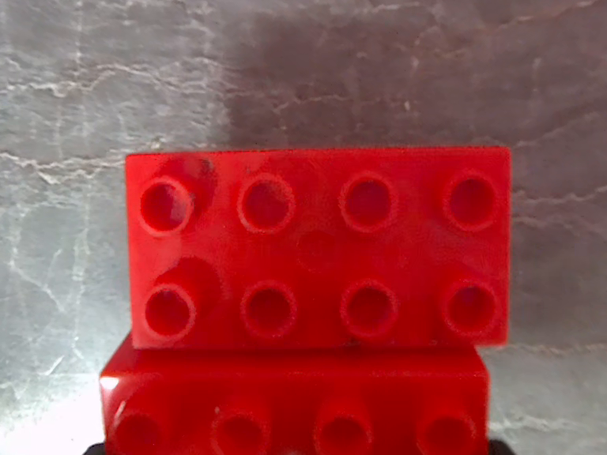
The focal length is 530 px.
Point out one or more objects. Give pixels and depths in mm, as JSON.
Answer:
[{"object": "red brick", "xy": [295, 417], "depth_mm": 88}]

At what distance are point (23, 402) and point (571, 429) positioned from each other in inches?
5.32

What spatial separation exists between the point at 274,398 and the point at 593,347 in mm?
86

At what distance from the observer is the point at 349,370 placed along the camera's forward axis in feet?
0.284

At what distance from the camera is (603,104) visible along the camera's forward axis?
0.121 metres

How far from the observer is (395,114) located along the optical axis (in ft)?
0.401

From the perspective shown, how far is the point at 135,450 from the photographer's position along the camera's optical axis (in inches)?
3.52

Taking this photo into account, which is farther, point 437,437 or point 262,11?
point 262,11

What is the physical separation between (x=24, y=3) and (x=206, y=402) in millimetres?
95

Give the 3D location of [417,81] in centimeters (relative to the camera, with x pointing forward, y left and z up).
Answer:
(12.1, -2.6, 3.2)

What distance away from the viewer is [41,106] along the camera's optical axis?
0.405 ft

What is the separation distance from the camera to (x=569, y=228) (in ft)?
0.414

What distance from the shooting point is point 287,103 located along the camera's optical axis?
0.122 metres

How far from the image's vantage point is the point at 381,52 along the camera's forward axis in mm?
120

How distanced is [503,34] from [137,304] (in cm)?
9.5

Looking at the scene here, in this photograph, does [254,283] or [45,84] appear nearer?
[254,283]

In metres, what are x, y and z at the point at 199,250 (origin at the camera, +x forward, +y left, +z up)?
(0.087, 0.017, -0.003)
